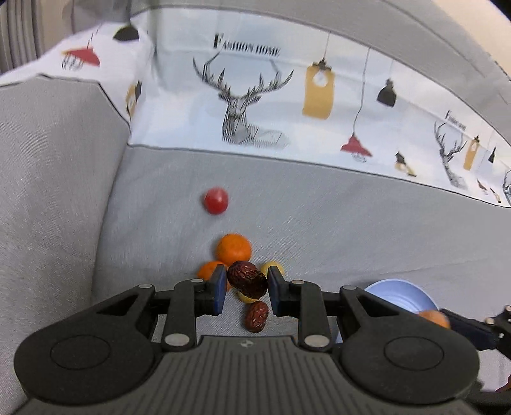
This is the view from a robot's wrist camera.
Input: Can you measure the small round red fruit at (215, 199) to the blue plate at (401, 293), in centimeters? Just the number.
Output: 28.4
